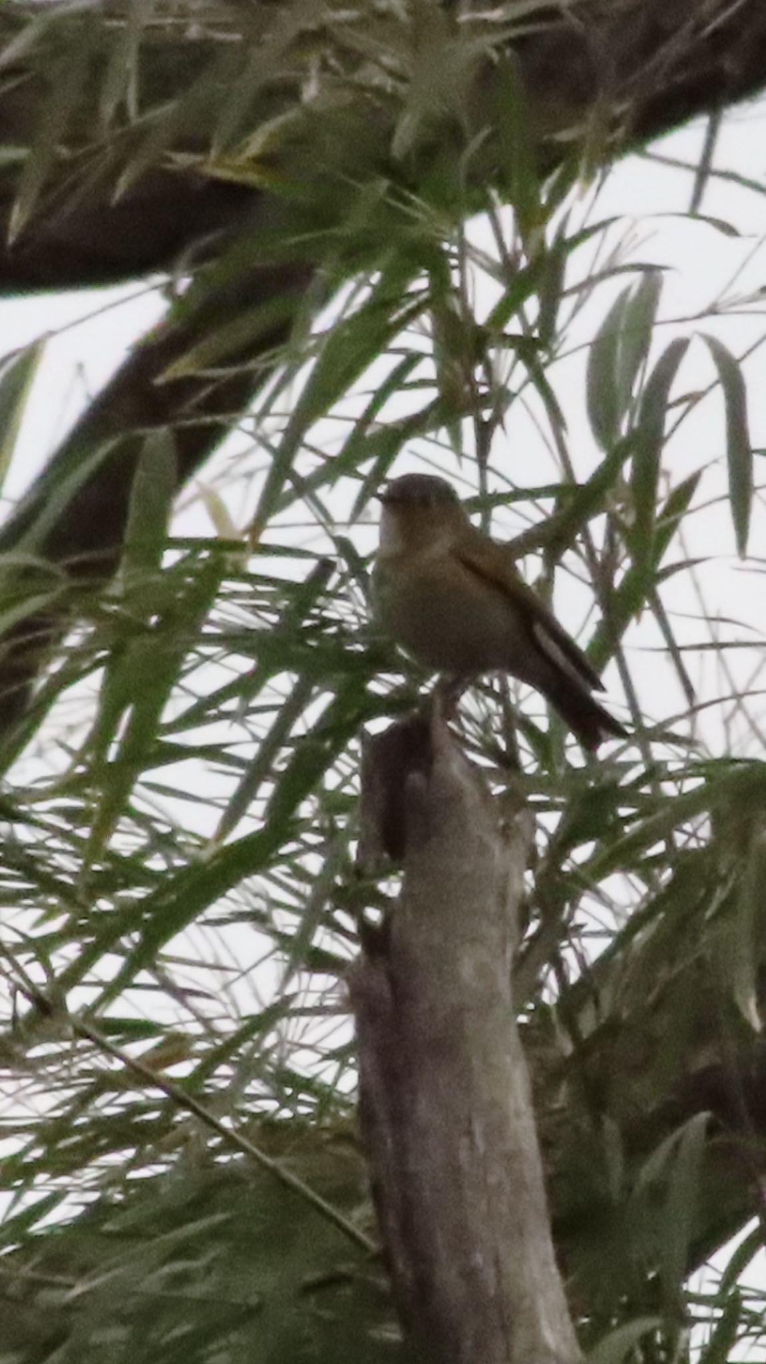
The real width of the bird at [473, 605] is roughly 0.05 metres.
Physically, the bird at [473, 605] is about 0.13 metres in length.
